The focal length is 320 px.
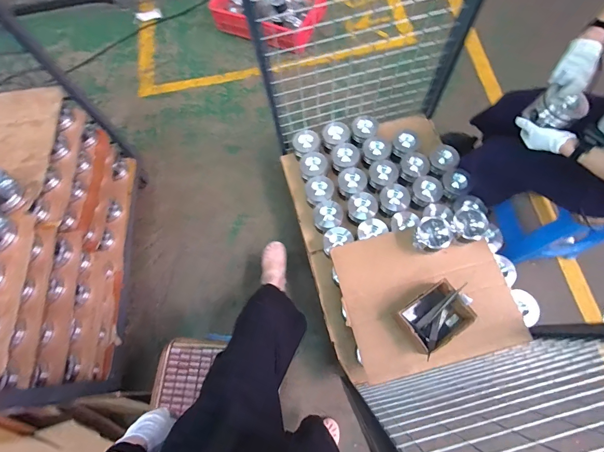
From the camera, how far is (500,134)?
3.551 ft

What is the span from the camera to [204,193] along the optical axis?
1.640 m

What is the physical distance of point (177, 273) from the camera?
1518 mm

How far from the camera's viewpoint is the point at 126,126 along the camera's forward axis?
178.8 centimetres

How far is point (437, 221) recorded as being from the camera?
110.2 cm

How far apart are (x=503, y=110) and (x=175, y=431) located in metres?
1.333

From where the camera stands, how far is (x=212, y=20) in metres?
1.892

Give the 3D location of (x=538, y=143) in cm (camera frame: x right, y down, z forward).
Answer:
(66.0, -22.9, 89.3)

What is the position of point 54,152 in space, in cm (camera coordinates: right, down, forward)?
(-83.2, -24.8, 107.7)

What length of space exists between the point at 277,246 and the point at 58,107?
918 mm

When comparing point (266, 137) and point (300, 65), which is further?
point (266, 137)

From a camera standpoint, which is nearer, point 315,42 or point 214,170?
point 315,42

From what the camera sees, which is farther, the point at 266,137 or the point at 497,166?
the point at 266,137

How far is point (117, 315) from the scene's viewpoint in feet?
4.074

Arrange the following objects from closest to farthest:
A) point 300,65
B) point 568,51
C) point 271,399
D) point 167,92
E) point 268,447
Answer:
point 268,447 → point 271,399 → point 568,51 → point 300,65 → point 167,92

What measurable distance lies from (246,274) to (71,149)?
83.1cm

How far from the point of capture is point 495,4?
1.877m

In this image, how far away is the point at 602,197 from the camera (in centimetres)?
86.3

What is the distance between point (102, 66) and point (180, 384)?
205.4 cm

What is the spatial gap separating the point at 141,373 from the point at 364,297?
0.994 m

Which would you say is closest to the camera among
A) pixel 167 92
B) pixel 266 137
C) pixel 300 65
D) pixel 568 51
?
pixel 568 51

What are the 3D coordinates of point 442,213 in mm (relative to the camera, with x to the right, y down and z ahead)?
(503, -44, 1148)

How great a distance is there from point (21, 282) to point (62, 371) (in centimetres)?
32.0
